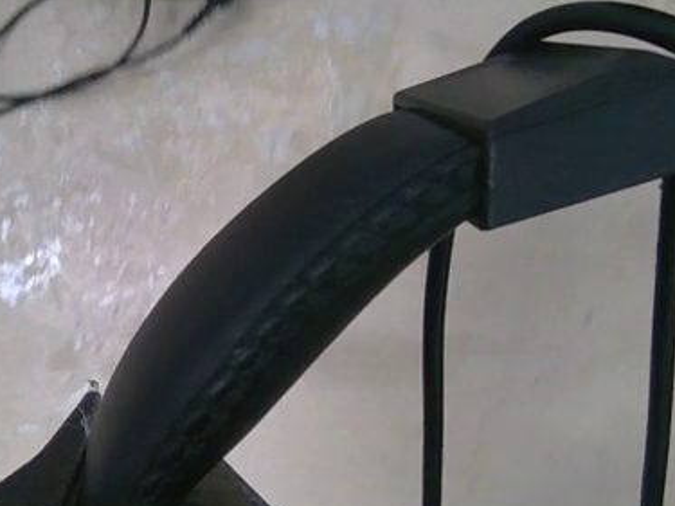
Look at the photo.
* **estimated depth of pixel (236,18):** 0.316 m
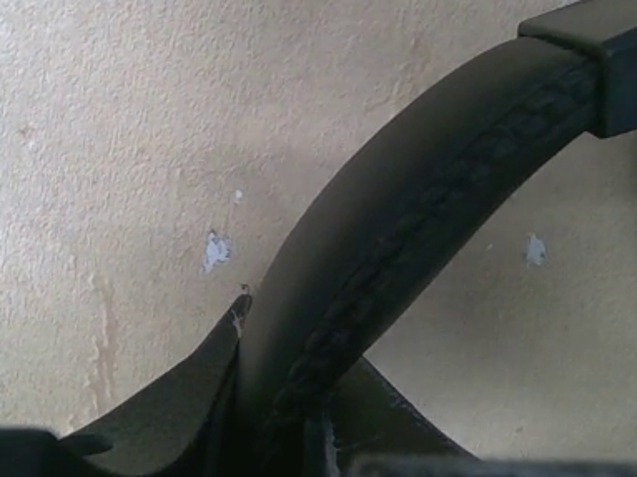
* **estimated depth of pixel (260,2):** 0.135 m
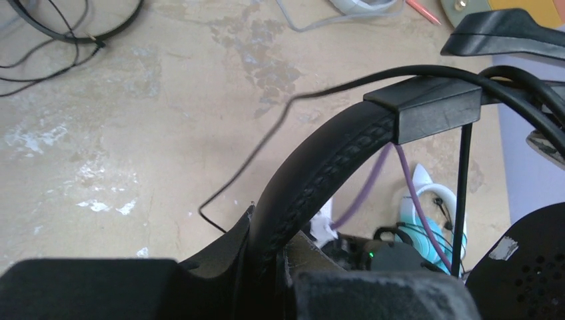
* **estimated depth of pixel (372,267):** 0.273 m
